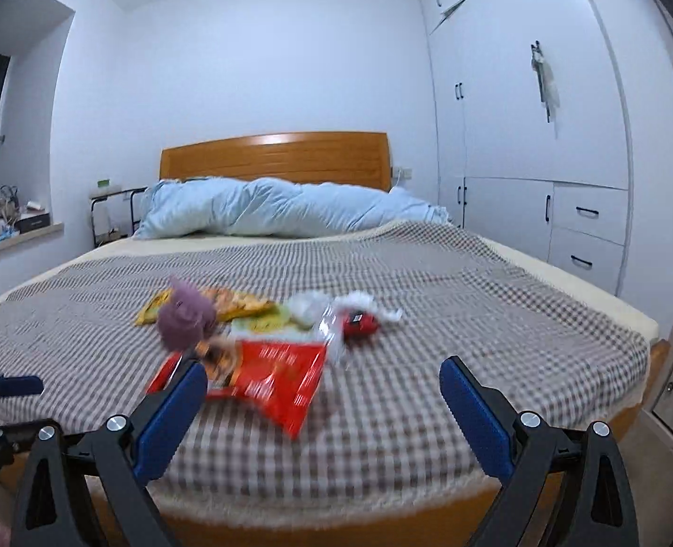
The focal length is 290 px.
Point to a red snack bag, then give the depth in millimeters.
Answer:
(264, 376), 211 millimeters

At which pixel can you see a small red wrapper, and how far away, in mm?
(358, 323), 357 mm

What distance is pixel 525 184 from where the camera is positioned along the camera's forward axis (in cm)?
119.9

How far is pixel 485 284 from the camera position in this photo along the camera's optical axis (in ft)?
1.680

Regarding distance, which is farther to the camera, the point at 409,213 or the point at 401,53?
the point at 401,53

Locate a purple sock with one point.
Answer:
(184, 316)

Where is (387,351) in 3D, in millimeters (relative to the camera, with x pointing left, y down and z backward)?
(-60, 91, -327)

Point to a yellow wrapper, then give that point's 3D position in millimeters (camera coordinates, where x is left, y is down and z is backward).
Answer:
(226,304), at (159, 45, -400)

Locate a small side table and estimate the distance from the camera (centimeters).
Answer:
(122, 192), 168.5 centimeters

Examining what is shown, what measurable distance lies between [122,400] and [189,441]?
9.6 cm

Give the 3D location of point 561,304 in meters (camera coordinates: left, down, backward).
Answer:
(-0.372, 0.048, -0.371)

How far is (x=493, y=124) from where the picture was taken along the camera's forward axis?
4.446ft

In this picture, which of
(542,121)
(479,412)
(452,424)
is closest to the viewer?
(479,412)

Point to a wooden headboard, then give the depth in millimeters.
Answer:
(274, 159), 1995 millimeters

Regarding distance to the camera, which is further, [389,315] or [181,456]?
[389,315]

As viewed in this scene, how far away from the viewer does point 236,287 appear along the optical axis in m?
0.545

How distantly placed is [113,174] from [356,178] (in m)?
2.039

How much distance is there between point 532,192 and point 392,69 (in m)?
1.574

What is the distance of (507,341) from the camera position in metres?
0.323

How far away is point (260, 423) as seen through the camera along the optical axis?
0.673 ft

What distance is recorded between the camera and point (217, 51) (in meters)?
1.731

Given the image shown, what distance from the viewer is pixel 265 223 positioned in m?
1.056

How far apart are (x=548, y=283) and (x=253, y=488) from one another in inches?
25.28
